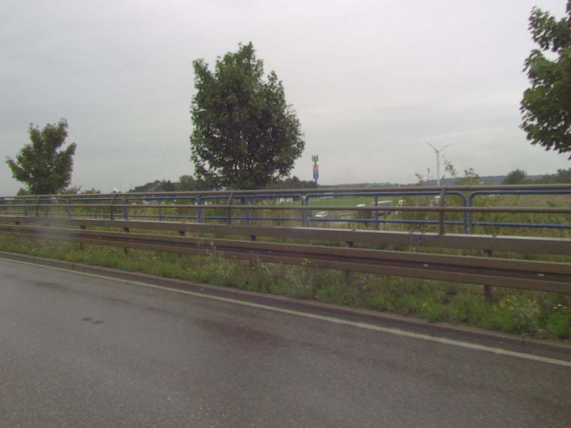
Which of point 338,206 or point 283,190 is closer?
point 338,206

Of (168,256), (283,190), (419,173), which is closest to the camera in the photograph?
(283,190)

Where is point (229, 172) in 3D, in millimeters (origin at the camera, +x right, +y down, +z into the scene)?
(-2020, -1453, 18780)

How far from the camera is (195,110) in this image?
18651 millimetres

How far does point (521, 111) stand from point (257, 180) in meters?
10.4

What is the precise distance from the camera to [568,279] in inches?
210

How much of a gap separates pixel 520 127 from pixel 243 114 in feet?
28.9

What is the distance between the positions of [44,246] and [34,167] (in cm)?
2088

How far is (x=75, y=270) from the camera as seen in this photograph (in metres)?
11.0

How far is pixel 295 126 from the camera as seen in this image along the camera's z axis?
19.5 metres

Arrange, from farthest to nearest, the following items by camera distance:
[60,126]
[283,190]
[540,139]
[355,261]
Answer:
[60,126], [540,139], [283,190], [355,261]

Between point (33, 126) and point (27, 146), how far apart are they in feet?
4.05

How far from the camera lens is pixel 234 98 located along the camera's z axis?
56.7 feet

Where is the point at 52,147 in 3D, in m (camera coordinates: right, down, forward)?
(-14.63, -4.04, 32.92)

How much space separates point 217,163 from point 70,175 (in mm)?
18115

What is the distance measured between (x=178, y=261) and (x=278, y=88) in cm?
1082

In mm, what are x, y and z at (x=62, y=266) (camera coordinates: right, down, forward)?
(-4738, 1074, 11262)

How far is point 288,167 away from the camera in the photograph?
59.9ft

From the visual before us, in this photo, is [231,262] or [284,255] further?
[231,262]

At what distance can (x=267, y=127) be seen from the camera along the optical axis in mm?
18581

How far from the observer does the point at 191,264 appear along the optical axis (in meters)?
9.58

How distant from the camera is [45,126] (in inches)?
1306

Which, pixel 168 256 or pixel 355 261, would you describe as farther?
pixel 168 256
